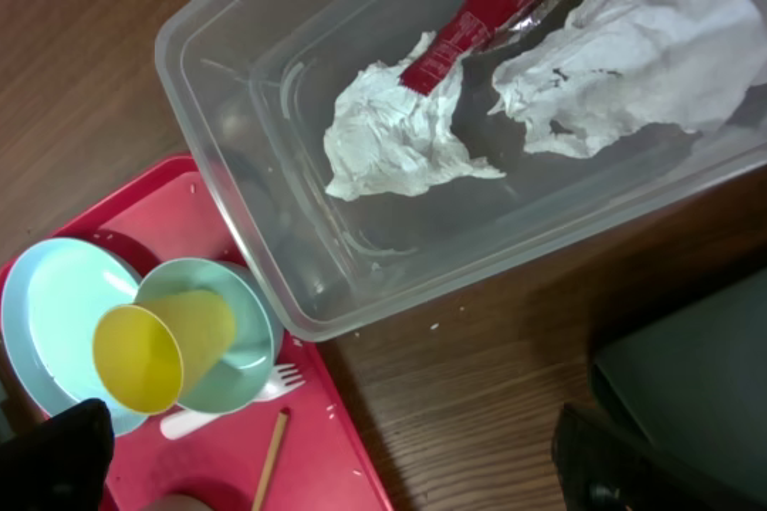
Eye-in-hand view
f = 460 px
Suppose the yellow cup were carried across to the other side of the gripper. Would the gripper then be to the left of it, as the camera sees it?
yes
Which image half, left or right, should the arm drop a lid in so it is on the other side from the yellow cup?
right
